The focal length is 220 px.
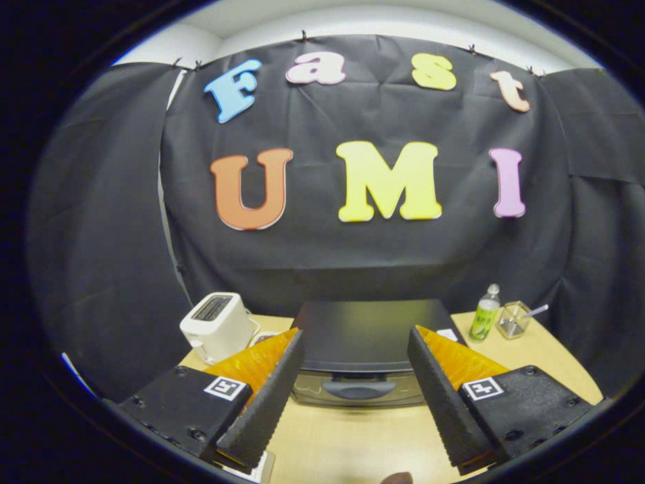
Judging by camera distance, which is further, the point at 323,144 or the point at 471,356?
the point at 323,144

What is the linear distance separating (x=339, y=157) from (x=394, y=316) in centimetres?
59.6

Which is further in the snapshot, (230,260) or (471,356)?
(230,260)

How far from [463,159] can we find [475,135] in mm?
151

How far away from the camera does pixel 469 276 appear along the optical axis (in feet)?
2.373

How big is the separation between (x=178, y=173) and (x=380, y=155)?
2.627ft

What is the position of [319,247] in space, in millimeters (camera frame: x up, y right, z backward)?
(-22, -10, -768)

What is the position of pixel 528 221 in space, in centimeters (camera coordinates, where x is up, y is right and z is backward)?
(11.0, 86.0, -63.8)

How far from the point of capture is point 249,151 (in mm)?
738

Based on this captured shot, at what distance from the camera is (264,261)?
0.796m

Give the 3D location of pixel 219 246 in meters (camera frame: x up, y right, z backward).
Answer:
(-0.017, -0.406, -0.805)

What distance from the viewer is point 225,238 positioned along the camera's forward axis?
79.8 cm

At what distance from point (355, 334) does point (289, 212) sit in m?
0.526

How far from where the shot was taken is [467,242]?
697 mm

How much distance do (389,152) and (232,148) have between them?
58.4 centimetres

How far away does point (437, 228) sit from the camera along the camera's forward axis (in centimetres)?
71.1

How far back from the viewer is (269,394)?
7.4cm

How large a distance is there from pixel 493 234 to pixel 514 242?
0.439 feet

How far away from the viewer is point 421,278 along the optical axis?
746 millimetres

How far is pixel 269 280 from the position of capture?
807mm

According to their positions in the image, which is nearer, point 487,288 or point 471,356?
point 471,356
